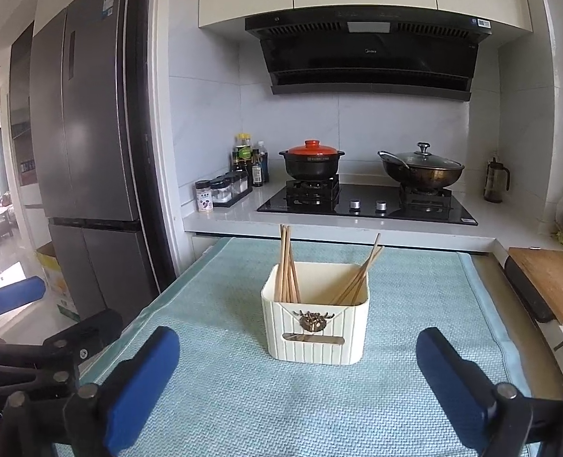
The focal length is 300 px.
Tell me if the surface at x=216, y=89 is farther away than the surface at x=456, y=167.
yes

distance camera the surface at x=317, y=388
Answer in meters. Tell me briefly.
About 0.394 meters from the camera.

Please tell me the depth of the surface at x=73, y=265 as seen from the camera. Answer in meters. Tell me briefly.
Estimated at 1.296 meters.

From this vantage point, how far off is the surface at x=337, y=82? Answer in meters. Answer in a sentence.
The depth is 1.132 meters.

Which has the lower depth value, the surface at x=298, y=89 or the surface at x=167, y=48? Answer in a sentence.
The surface at x=167, y=48 is nearer the lens.

